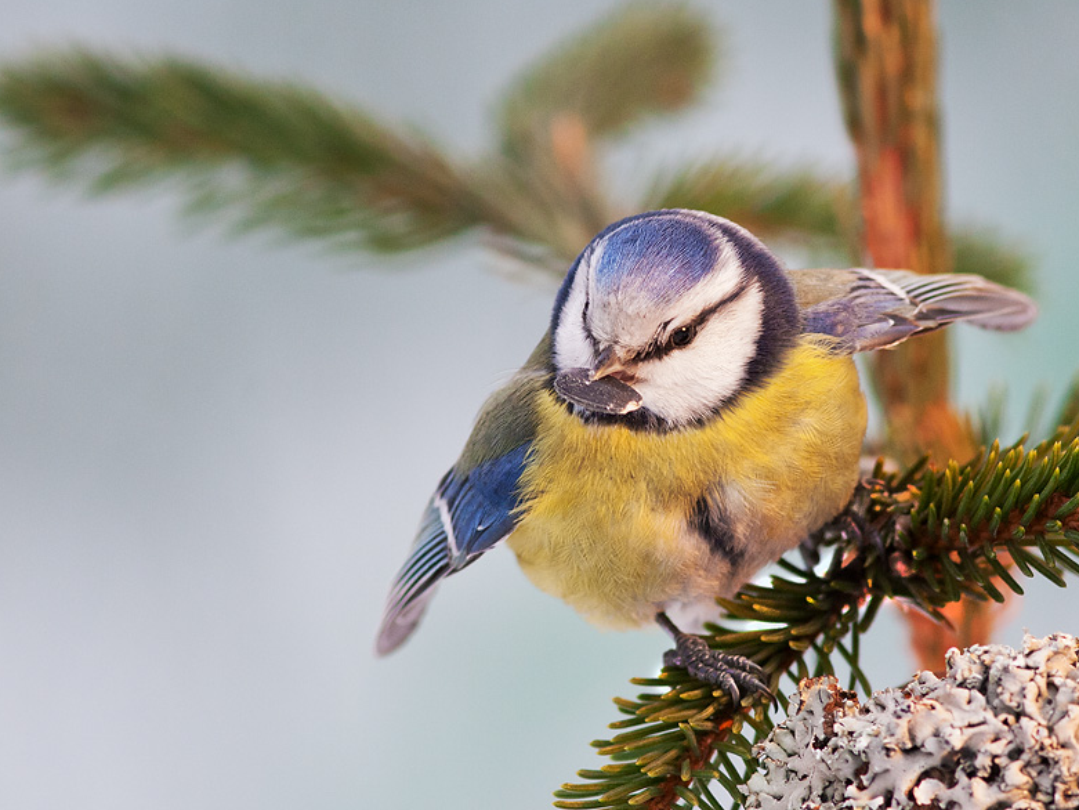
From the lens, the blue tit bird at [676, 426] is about 15.5 centimetres away.
